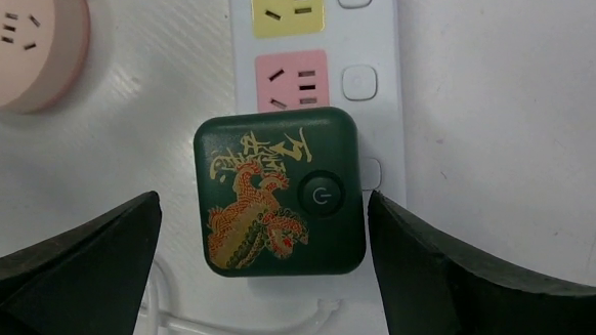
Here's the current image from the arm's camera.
Is it wrong to say that the round pink socket sits left of the plug from the camera's point of view?
No.
Counting objects from the left edge of the photo, would the white power strip be counted before the round pink socket?
No.
For which would a laser rangefinder at the camera measure a shorter light flight time: the plug or the round pink socket?
The plug.
Which direction, left or right from the camera's perspective, does the white power strip travel if someone pushes it directly toward the plug?
Left.
Ranking the objects by how close they appear to the image's bottom edge, closest first, does the plug rank above the white power strip?
Yes.
